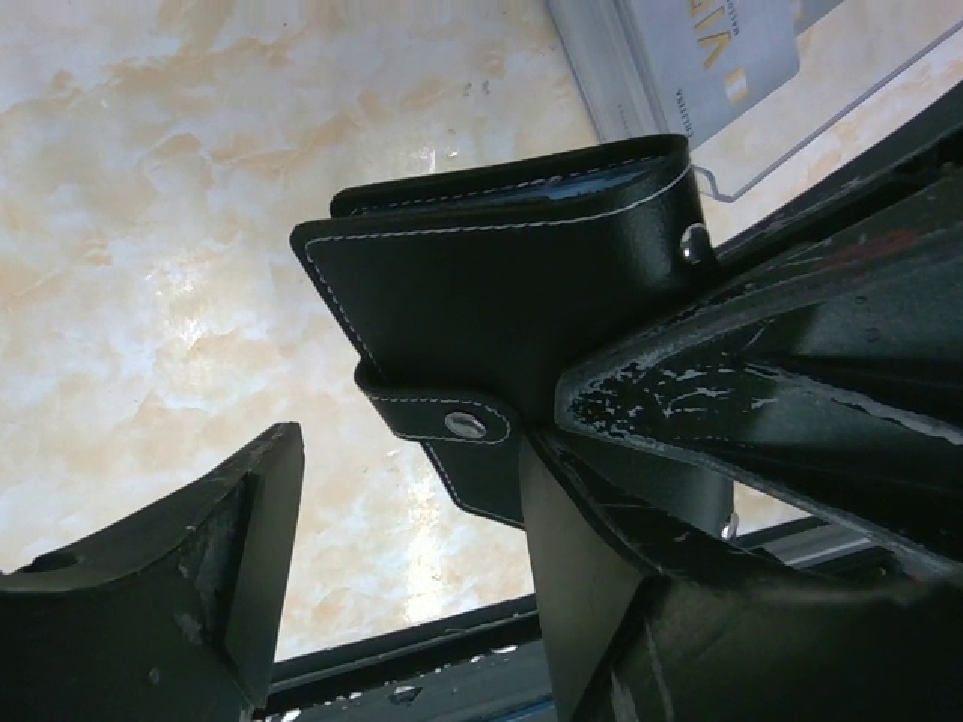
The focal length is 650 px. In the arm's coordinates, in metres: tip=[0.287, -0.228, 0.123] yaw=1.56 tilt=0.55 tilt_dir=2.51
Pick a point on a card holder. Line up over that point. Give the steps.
Card holder: at (482, 269)
Where the gripper would land: (404, 442)
Offset right in the picture ≈ 0.008 m
Offset up in the picture ≈ 0.046 m
Picture right, in the arm's axes = (cos(yaw), sin(yaw)) = (cos(1.56), sin(1.56)) = (0.011, 1.000)
Picture up, in the arm's axes = (-sin(yaw), cos(yaw)) = (-1.000, 0.011)
Move = offset right × picture right + offset up × picture up = 0.008 × (0.011, 1.000) + 0.046 × (-1.000, 0.011) = (-0.046, 0.009) m
Target = tip + move = (0.287, -0.228) + (-0.046, 0.009) = (0.241, -0.219) m
Length of the move = √((-0.046)² + 0.009²) = 0.047 m
Lined up before the move (within 0.02 m)? 0.047 ≥ 0.02, so no
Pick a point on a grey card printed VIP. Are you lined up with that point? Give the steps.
Grey card printed VIP: at (716, 45)
Where the gripper would land: (404, 442)
Offset right in the picture ≈ 0.136 m
Offset up in the picture ≈ 0.085 m
Picture right, in the arm's axes = (cos(yaw), sin(yaw)) = (cos(1.56), sin(1.56)) = (0.011, 1.000)
Picture up, in the arm's axes = (-sin(yaw), cos(yaw)) = (-1.000, 0.011)
Move = offset right × picture right + offset up × picture up = 0.136 × (0.011, 1.000) + 0.085 × (-1.000, 0.011) = (-0.084, 0.137) m
Target = tip + move = (0.287, -0.228) + (-0.084, 0.137) = (0.203, -0.091) m
Length of the move = √((-0.084)² + 0.137²) = 0.161 m
Lined up (within 0.02 m)? 0.161 ≥ 0.02, so no
